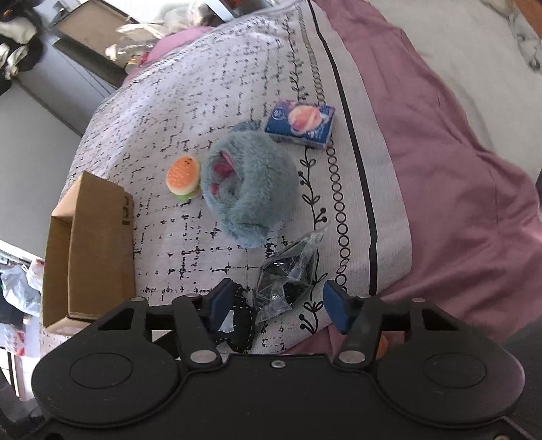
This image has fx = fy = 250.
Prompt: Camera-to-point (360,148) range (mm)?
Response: 250

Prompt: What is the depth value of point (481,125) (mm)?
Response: 211

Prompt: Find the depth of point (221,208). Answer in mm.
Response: 211

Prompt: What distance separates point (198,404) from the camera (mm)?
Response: 40

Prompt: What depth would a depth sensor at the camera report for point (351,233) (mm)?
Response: 224

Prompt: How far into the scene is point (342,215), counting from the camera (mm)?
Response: 233

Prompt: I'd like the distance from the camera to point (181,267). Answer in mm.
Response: 263

